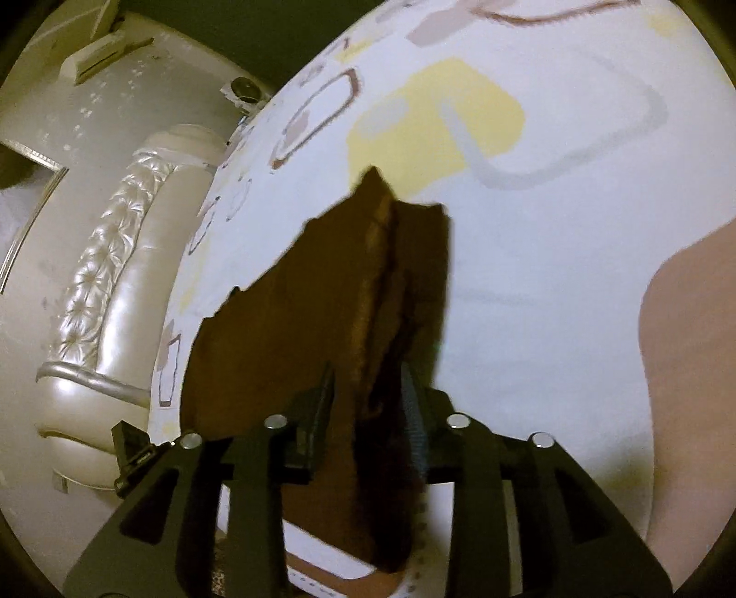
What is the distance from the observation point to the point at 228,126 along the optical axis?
177.0 cm

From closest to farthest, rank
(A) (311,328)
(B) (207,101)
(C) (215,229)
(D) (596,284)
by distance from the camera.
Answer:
1. (D) (596,284)
2. (A) (311,328)
3. (C) (215,229)
4. (B) (207,101)

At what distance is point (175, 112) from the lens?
146.2 cm

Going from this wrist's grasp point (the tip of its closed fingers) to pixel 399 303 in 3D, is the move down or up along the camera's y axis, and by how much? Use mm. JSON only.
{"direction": "up", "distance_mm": 34}

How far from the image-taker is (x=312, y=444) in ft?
0.23

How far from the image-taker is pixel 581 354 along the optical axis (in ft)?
0.32

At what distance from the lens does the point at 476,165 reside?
0.17 meters

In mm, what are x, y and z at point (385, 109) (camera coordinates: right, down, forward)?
(19, -226, 285)

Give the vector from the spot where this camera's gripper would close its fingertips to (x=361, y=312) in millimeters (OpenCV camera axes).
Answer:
(-6, -29, 37)

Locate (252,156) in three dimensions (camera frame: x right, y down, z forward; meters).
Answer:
(-0.368, -0.447, 0.755)

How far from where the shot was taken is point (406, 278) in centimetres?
16.6

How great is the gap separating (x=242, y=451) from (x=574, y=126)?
0.23 meters

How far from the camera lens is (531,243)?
13.1cm

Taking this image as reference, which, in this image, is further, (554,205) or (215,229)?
(215,229)

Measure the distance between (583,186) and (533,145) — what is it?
0.05m

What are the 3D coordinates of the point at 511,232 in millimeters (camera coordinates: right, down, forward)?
(79, -37, 141)

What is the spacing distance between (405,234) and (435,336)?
2.66 inches

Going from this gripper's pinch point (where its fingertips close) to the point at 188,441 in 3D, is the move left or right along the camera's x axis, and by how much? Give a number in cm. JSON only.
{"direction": "left", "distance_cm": 5.4}

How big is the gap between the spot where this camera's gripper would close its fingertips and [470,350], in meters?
0.05

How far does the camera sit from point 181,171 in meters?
1.22

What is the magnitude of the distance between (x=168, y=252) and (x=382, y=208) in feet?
4.22

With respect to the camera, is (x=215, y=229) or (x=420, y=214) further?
(x=215, y=229)

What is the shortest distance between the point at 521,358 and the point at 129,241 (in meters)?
1.48

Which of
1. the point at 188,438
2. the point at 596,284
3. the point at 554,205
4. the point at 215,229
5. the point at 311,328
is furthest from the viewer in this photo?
the point at 215,229

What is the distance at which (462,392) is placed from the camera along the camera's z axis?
133 millimetres

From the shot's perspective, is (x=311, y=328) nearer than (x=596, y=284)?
No

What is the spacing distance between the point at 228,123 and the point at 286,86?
1.10 m
